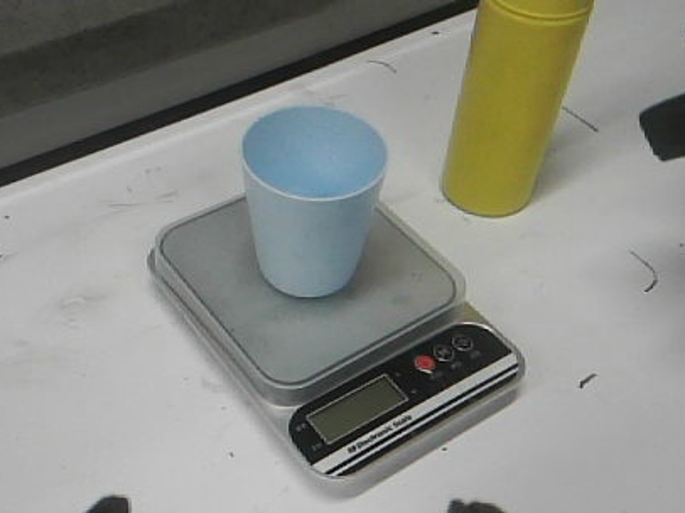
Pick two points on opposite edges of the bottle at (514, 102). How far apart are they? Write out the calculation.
Actual span ≈ 6.1 cm
Edge pixels: (462, 89), (557, 113)
Span in the image = sqrt((557 - 462)^2 + (113 - 89)^2) = 98 px
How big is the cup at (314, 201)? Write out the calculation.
Actual span ≈ 10.0 cm
Edge pixels: (314, 107), (314, 296)
Span in the image = 296 - 107 = 189 px
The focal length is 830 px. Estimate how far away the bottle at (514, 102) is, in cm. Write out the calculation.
Depth = focal length * actual span / span in the image = 830 * 6.1 / 98 = 51.7 cm
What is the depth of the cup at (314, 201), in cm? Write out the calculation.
Depth = focal length * actual span / span in the image = 830 * 10.0 / 189 = 43.9 cm
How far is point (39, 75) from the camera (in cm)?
53.0
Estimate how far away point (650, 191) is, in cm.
60.0
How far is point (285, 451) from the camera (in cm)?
44.8
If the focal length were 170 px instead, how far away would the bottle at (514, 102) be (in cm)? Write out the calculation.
Depth = focal length * actual span / span in the image = 170 * 6.1 / 98 = 10.6 cm
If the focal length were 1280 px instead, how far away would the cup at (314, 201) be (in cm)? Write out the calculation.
Depth = focal length * actual span / span in the image = 1280 * 10.0 / 189 = 67.7 cm
